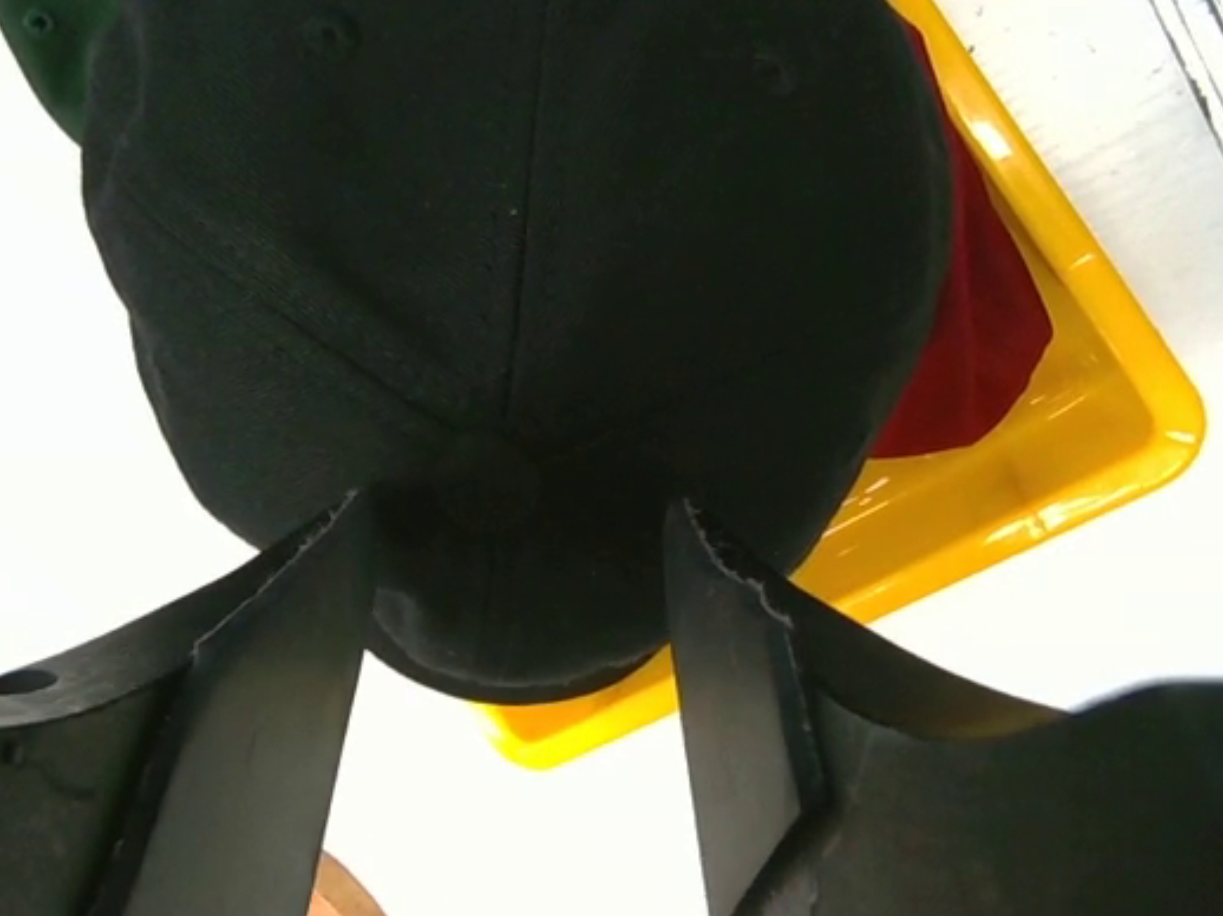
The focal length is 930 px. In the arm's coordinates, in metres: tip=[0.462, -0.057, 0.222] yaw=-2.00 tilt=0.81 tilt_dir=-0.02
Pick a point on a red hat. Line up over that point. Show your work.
Red hat: pixel (971, 348)
Where the gripper would land: (526, 515)
Gap right in the image ≈ 0.068 m
Gap up in the image ≈ 0.019 m
Image right, in the arm's axes = (cos(yaw), sin(yaw)) = (cos(-2.00), sin(-2.00)) = (-0.416, -0.909)
Image up, in the arm's axes = (-sin(yaw), cos(yaw)) = (0.909, -0.416)
Move = gap right × image right + gap up × image up = 0.068 × (-0.416, -0.909) + 0.019 × (0.909, -0.416) = (-0.011, -0.070) m
Target = tip + move = (0.462, -0.057) + (-0.011, -0.070) = (0.451, -0.127) m
Length of the move = √((-0.011)² + (-0.070)²) = 0.071 m
Lined up to begin with (within 0.02 m)? 0.071 ≥ 0.02, so no
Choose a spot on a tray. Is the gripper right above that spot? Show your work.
Tray: pixel (1032, 475)
Where the gripper would land: (526, 515)
Gap right in the image ≈ 0.088 m
Gap up in the image ≈ -0.018 m (measured in the arm's xy plane; from this camera angle, the point appears above the landing spot)
Image right, in the arm's axes = (cos(yaw), sin(yaw)) = (cos(-2.00), sin(-2.00)) = (-0.416, -0.909)
Image up, in the arm's axes = (-sin(yaw), cos(yaw)) = (0.909, -0.416)
Move = gap right × image right + gap up × image up = 0.088 × (-0.416, -0.909) + (-0.018) × (0.909, -0.416) = (-0.053, -0.073) m
Target = tip + move = (0.462, -0.057) + (-0.053, -0.073) = (0.409, -0.130) m
Length of the move = √((-0.053)² + (-0.073)²) = 0.090 m
Lined up (within 0.02 m)? 0.090 ≥ 0.02, so no
